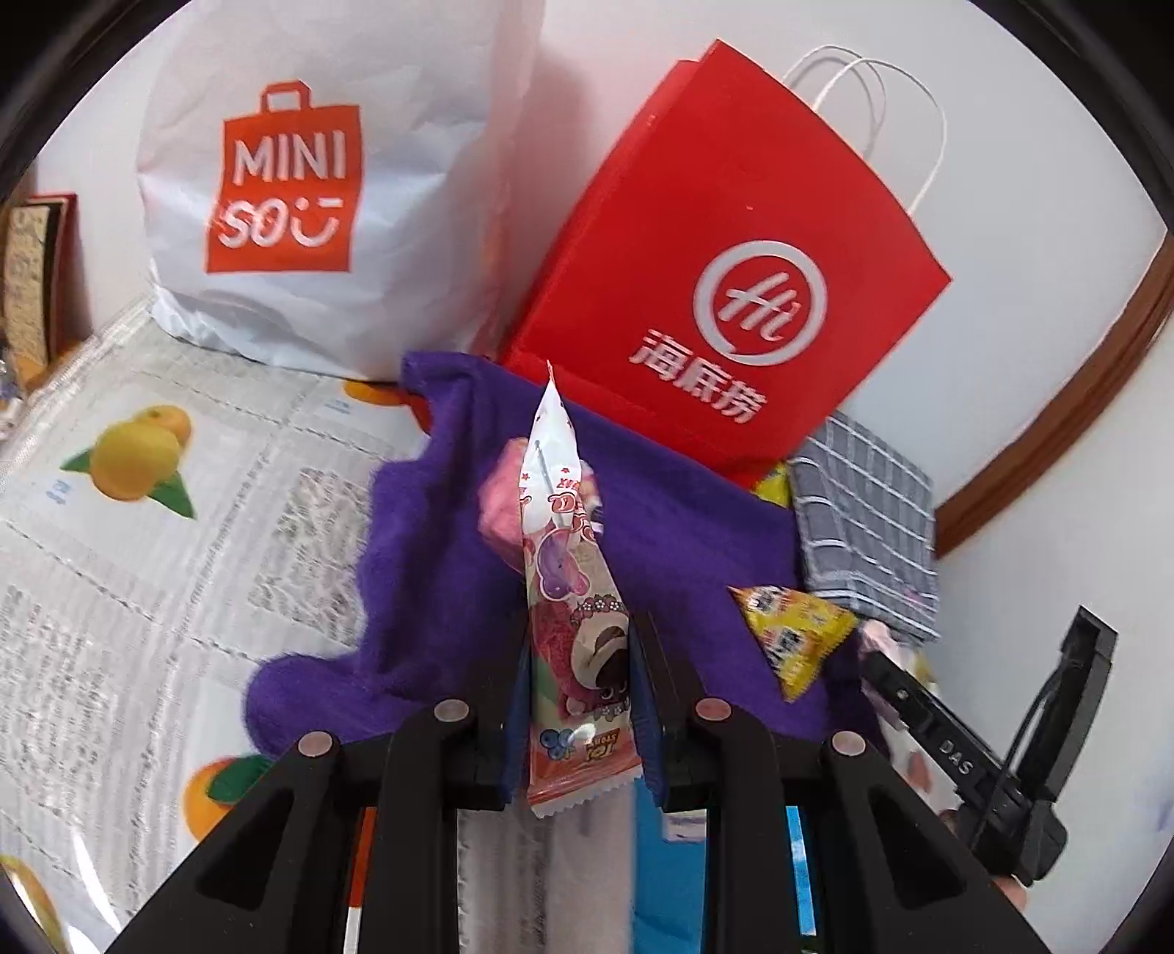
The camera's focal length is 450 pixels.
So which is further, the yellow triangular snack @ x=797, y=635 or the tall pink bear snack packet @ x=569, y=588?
yellow triangular snack

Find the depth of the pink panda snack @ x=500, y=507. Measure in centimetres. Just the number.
20.0

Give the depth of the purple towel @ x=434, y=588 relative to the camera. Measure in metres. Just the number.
0.184

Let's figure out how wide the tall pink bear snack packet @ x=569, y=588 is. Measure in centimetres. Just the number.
2.3

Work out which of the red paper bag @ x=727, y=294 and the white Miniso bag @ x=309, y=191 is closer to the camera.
white Miniso bag

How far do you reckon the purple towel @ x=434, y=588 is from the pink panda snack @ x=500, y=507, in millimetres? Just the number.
46

